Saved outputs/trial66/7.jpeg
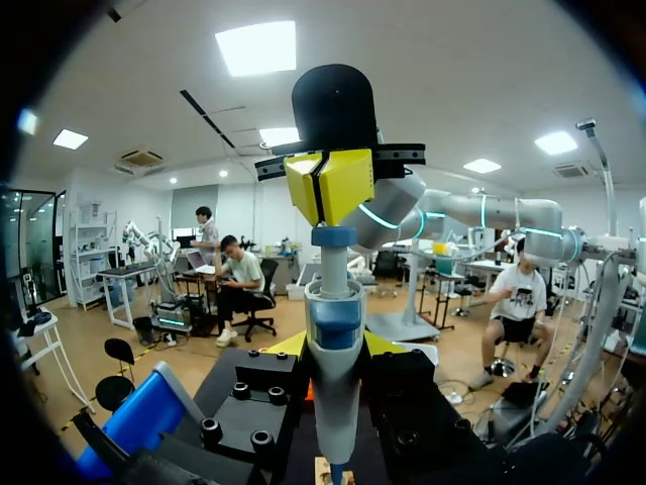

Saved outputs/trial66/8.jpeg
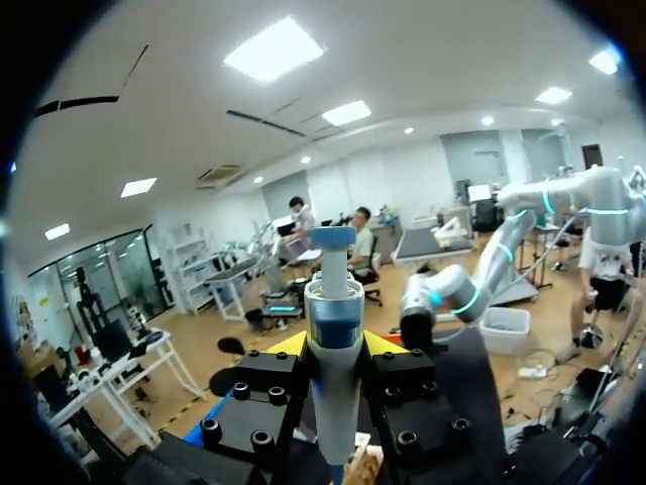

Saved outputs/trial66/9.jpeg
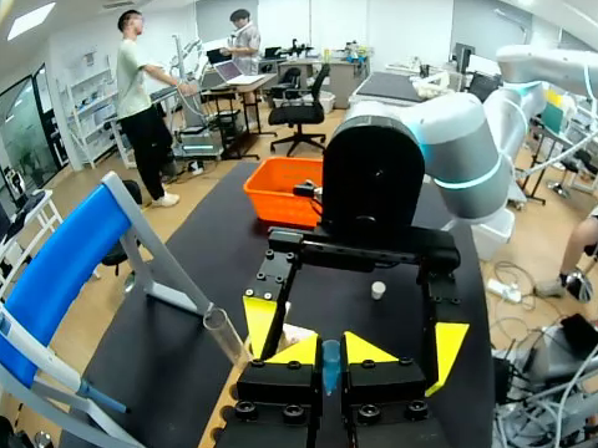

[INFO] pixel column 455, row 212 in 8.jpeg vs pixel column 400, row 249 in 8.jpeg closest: Pixel column 400, row 249 in 8.jpeg
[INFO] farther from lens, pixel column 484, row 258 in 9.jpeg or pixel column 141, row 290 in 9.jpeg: Pixel column 484, row 258 in 9.jpeg
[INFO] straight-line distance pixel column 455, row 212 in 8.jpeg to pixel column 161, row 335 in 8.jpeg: 4.9 metres
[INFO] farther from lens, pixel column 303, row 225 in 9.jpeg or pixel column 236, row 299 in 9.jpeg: Pixel column 303, row 225 in 9.jpeg
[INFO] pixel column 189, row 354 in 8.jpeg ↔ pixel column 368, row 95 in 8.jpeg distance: 4.2 metres
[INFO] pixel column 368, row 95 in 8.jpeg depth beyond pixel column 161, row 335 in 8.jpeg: 1.0 metres
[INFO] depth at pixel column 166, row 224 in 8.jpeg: 3.6 metres
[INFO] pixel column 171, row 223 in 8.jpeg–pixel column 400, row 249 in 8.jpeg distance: 4.5 metres
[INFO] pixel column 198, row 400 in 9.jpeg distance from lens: 0.3 metres
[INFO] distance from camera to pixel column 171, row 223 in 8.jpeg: 3.7 metres
